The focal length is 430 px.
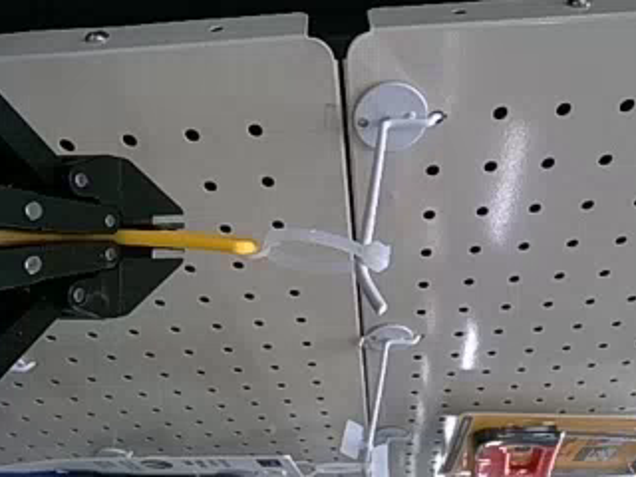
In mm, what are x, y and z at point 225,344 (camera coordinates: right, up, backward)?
(-66, -77, -318)

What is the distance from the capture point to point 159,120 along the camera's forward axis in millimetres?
198

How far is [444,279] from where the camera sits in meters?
0.265

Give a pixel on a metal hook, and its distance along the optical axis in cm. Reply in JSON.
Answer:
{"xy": [370, 199], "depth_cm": 16.1}

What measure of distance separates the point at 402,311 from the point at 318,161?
130 mm

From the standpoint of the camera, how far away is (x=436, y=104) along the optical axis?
187mm

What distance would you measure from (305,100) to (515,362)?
271 millimetres

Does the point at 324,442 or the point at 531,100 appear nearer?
the point at 531,100

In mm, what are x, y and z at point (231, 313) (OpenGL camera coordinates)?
(-57, -50, -292)

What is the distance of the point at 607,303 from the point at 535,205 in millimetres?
117

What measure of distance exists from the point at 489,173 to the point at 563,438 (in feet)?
0.954

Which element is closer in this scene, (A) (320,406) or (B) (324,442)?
(A) (320,406)

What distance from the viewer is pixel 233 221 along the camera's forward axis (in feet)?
0.777

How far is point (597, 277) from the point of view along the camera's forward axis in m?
0.260

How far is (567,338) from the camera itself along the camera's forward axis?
30.8cm

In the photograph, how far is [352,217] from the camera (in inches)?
9.35

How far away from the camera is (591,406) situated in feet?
1.264

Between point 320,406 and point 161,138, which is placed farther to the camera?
point 320,406
